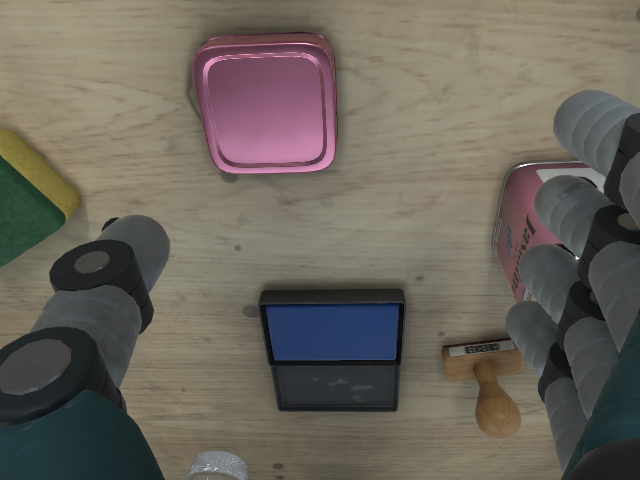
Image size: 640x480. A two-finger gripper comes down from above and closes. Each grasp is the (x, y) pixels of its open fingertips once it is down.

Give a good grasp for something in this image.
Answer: [[194, 106], [347, 103]]

